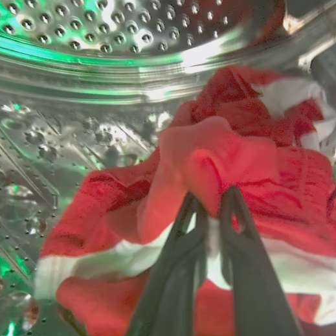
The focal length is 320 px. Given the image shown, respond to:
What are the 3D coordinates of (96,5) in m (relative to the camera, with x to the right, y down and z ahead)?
(-0.066, -0.152, 0.311)

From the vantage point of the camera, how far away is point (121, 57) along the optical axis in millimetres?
346

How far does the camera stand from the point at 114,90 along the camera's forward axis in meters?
0.330

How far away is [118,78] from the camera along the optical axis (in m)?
0.335

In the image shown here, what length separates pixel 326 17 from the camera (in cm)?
29.4

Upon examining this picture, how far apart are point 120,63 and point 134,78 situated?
2.1 centimetres

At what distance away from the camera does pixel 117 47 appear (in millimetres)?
342

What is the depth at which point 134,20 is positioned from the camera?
0.322 meters

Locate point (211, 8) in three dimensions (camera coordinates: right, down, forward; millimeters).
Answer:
(43, -156, 308)

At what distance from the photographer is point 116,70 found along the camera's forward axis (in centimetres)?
33.7

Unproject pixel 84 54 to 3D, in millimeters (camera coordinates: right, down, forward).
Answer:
(-83, -115, 338)

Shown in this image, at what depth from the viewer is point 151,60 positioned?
0.341 meters

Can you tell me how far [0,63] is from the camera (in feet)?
1.003
